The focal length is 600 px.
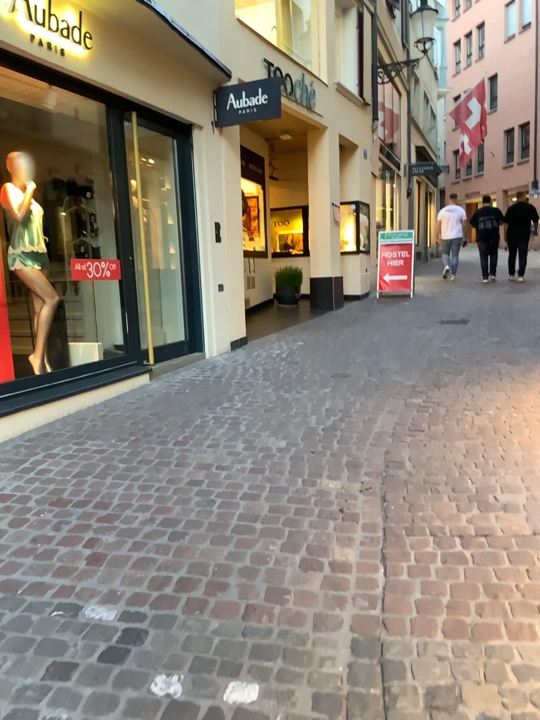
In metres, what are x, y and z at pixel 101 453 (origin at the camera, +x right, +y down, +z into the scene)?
(-0.97, 0.58, 3.46)

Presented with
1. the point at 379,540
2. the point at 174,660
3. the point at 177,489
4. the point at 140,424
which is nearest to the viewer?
the point at 174,660

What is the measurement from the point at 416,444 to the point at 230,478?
1128 mm

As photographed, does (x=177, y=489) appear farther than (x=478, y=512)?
Yes

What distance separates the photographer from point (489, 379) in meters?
4.63

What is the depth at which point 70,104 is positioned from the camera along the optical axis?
15.0 ft

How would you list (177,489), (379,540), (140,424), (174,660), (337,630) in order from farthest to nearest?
(140,424)
(177,489)
(379,540)
(337,630)
(174,660)

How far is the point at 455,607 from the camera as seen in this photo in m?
1.99

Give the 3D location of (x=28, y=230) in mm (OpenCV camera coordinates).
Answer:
(-1886, -952, 4699)

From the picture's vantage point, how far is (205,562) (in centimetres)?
231

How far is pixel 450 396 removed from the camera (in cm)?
432

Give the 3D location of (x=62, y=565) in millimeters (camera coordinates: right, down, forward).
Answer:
(-799, 823, 2314)

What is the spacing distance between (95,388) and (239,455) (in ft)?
5.52

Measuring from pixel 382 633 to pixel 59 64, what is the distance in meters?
4.04

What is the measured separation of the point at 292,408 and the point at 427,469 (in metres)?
1.34

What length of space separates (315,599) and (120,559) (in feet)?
2.57

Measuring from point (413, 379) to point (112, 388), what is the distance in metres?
2.41

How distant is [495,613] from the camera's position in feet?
6.36

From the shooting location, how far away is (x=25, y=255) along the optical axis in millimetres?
4660

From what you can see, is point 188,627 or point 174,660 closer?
point 174,660

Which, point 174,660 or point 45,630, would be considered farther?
point 45,630

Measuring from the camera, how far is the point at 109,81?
465 centimetres

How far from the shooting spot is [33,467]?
10.7 ft
